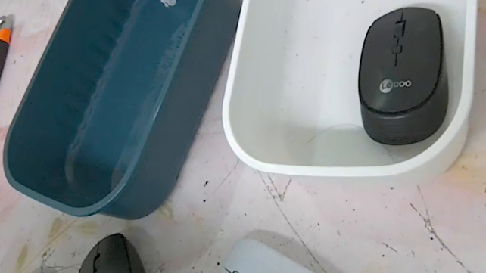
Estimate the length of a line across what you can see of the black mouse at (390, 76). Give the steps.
True size: about 5.7 cm
Opposite edges: (358, 80), (445, 72)
Apparent size = sqrt((445 - 358)^2 + (80 - 72)^2) = 87 px
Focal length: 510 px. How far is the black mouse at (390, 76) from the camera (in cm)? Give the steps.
Distance from the camera = focal length * true size / apparent size = 510 * 5.7 / 87 = 33.4 cm
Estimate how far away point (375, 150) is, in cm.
35.6
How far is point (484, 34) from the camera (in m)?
0.354
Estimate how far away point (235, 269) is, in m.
0.357
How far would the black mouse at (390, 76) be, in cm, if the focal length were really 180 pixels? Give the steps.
Distance from the camera = focal length * true size / apparent size = 180 * 5.7 / 87 = 11.8 cm
